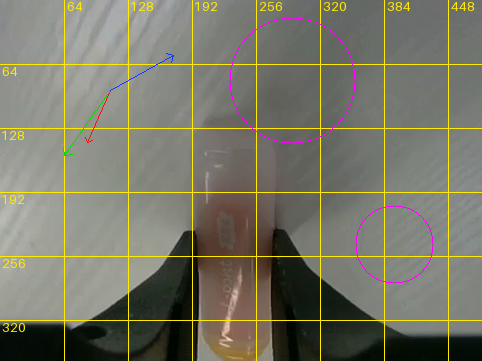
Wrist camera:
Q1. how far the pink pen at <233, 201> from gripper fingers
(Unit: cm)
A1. Approx. 1.6 cm.

